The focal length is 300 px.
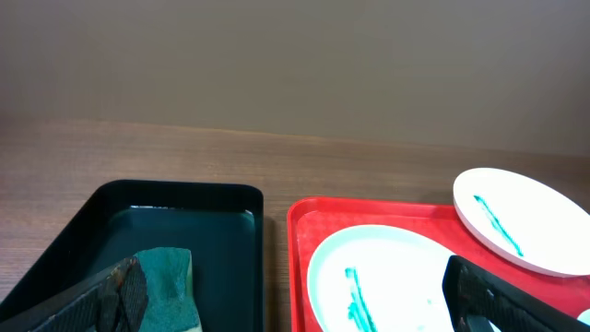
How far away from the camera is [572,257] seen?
14.50 inches

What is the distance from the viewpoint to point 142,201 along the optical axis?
360mm

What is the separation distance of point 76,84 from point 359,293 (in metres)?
0.599

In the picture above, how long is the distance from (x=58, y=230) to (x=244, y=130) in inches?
14.14

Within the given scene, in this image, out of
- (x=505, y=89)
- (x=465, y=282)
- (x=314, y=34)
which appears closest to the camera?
(x=465, y=282)

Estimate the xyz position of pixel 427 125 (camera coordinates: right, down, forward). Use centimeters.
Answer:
(28.5, -8.9, 64.6)

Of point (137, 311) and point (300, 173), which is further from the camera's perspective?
point (300, 173)

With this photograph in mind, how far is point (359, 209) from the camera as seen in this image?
0.409 meters

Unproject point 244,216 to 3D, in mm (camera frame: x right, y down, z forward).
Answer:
(-64, 62, 377)

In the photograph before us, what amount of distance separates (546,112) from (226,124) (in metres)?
0.696

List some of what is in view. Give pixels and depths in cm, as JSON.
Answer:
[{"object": "white plate", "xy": [516, 221], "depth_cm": 41.4}]

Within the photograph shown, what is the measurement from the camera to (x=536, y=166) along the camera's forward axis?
0.634 metres

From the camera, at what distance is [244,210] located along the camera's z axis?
1.246 ft

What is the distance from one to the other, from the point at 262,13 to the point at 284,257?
410 mm

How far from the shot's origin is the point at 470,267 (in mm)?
83

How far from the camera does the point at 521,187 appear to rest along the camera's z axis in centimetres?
45.5

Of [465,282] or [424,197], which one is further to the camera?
[424,197]

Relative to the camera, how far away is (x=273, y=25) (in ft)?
1.719
